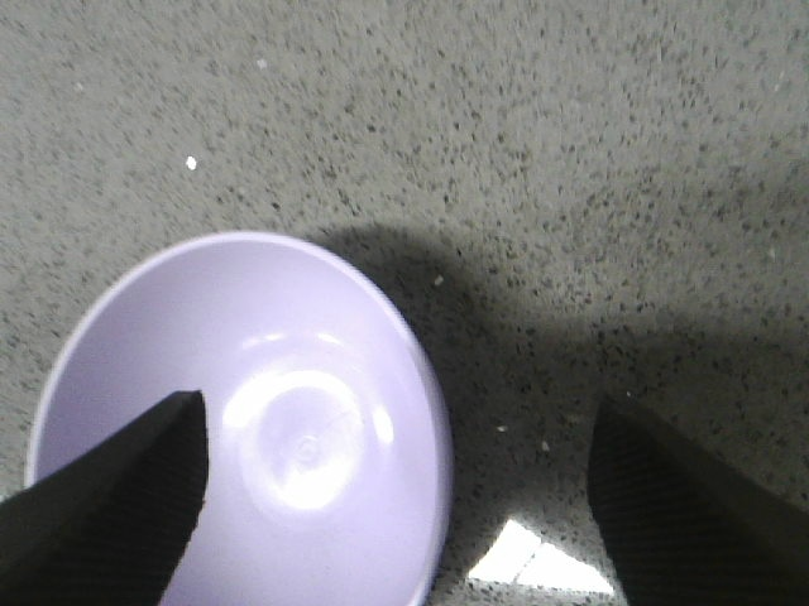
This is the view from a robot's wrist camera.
lateral correction for the bowl @ (254, 417): left: 50 millimetres
the bowl @ (254, 417) forward distance from tips along the tool axis: 86 millimetres
